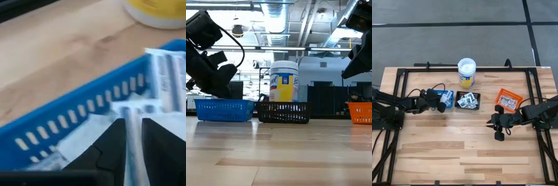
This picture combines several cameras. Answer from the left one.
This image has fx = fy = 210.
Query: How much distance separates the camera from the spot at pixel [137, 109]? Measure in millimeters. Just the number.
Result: 142
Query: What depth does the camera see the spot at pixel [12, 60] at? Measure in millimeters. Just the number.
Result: 244
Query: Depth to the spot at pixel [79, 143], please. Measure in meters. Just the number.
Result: 0.153
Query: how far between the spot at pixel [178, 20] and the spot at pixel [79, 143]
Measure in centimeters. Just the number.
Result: 18.1
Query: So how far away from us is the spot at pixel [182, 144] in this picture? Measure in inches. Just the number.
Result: 2.8
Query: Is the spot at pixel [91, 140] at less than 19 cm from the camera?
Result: Yes
